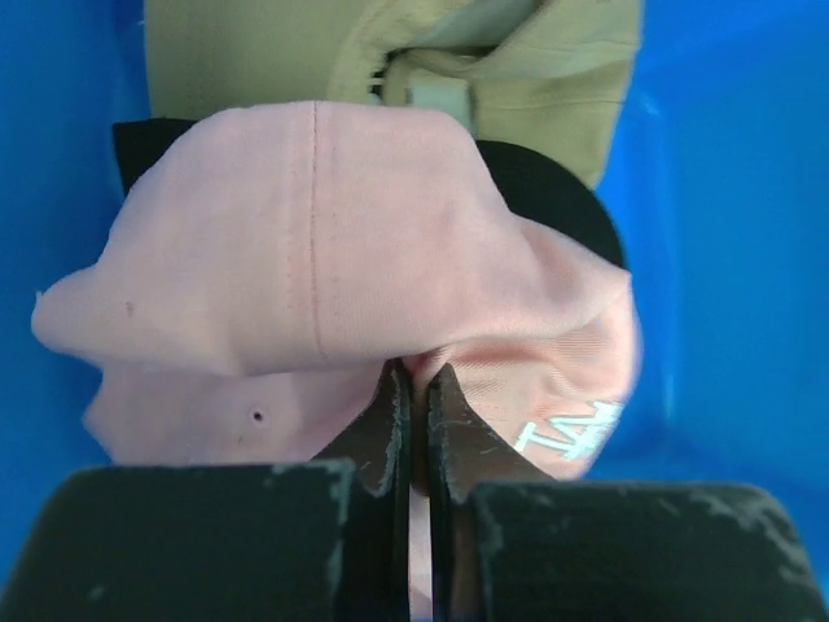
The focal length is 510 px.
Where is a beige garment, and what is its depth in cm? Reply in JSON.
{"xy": [545, 91], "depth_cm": 25.7}
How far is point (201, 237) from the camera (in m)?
0.12
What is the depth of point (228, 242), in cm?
11.9
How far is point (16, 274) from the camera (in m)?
0.14
